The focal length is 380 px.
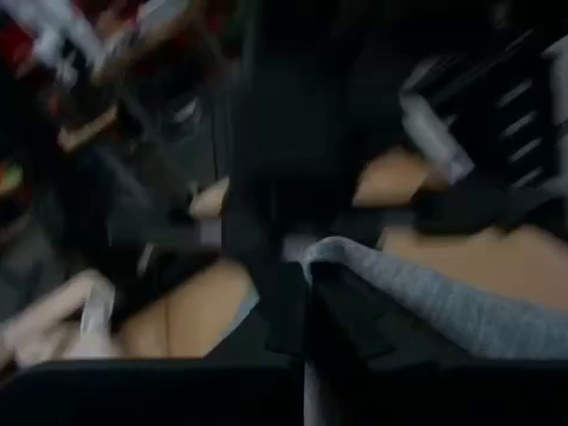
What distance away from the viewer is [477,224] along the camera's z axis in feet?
0.546

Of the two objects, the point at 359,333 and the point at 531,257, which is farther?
the point at 531,257

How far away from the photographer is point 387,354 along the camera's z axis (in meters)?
0.059

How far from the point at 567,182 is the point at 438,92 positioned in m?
1.098

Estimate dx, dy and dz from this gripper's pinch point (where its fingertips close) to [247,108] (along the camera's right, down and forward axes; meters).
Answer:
(-0.023, -0.060, 0.038)

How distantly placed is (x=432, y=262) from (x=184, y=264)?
0.297m

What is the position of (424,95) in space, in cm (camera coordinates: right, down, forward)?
(17.5, -14.7, 48.0)

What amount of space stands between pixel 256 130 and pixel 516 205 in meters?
0.257

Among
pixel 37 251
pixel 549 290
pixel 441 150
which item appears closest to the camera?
pixel 549 290

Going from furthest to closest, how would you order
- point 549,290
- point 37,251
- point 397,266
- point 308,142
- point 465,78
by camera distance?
point 37,251 → point 465,78 → point 549,290 → point 308,142 → point 397,266

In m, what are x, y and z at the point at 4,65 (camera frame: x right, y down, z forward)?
(-0.239, -0.126, 0.322)

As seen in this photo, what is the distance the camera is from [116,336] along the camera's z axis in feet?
1.522

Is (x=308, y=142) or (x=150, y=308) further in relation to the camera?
(x=150, y=308)

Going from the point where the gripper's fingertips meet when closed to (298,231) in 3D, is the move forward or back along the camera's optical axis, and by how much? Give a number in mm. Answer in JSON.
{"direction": "forward", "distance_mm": 73}

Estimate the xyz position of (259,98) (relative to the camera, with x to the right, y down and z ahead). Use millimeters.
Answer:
(-9, -44, 149)

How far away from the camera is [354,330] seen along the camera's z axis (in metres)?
0.068

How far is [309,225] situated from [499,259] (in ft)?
0.619

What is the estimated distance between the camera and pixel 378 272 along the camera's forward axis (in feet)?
0.329

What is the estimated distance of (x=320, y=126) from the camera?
14.4cm

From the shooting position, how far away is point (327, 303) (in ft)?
0.268

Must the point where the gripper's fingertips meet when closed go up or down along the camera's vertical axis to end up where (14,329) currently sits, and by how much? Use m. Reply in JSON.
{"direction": "down", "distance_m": 0.144}

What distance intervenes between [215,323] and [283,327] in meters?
0.351

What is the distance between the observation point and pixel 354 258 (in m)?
0.105

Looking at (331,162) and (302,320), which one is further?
(331,162)

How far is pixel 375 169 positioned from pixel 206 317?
0.256 m

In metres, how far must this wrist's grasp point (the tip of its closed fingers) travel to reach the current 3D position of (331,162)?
0.053

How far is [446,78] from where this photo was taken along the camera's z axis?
18.96 inches
